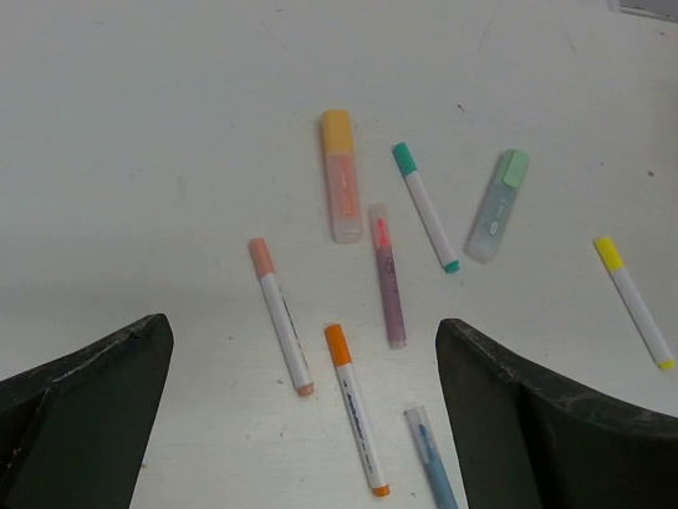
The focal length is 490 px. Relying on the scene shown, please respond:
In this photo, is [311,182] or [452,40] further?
[452,40]

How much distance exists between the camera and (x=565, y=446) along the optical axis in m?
0.072

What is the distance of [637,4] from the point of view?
621 millimetres

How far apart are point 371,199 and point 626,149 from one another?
284 mm

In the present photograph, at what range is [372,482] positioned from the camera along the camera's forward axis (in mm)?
329

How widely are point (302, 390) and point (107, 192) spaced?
21.1 cm

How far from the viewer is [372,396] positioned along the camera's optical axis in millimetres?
356

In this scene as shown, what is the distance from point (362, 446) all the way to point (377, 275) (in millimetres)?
130

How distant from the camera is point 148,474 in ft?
0.999

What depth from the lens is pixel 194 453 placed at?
12.42 inches

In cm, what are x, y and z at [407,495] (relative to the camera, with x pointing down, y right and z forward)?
(16.8, 4.8, 33.5)

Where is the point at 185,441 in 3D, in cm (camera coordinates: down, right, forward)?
(12.5, -10.2, 31.7)

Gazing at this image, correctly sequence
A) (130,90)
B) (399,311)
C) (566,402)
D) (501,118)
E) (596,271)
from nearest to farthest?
(566,402) < (399,311) < (130,90) < (596,271) < (501,118)

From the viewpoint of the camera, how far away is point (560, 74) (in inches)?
20.71

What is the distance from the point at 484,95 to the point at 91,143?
1.192 feet

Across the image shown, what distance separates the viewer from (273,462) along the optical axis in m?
0.324

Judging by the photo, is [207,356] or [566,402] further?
[207,356]

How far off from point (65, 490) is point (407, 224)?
35.4 cm

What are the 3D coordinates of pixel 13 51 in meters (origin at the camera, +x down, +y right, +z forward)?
(-0.168, -0.270, 0.396)

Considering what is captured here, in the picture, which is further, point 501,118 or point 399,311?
point 501,118

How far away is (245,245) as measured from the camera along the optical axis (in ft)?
1.238

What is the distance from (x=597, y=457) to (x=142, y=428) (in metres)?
0.107

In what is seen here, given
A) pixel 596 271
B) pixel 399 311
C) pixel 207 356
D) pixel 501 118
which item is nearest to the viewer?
pixel 207 356
